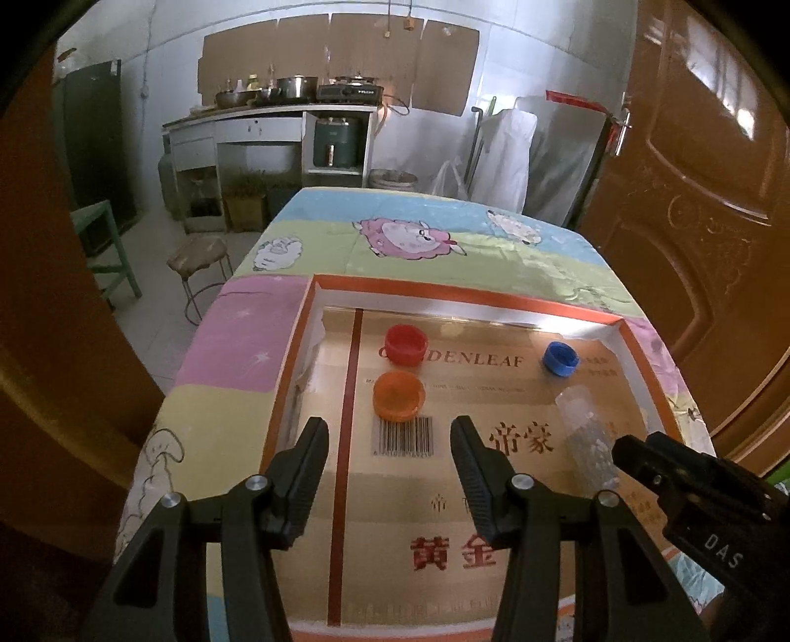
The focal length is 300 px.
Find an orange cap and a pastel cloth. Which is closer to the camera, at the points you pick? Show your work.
Orange cap: at (399, 395), depth ≈ 17.3 cm
Pastel cloth: at (405, 237), depth ≈ 34.5 cm
Comparison: 17.3 < 34.5
Closer to the camera: orange cap
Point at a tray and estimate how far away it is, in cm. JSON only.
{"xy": [445, 292], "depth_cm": 23.2}
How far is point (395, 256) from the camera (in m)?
0.313
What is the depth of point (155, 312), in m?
1.054
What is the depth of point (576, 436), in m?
0.169
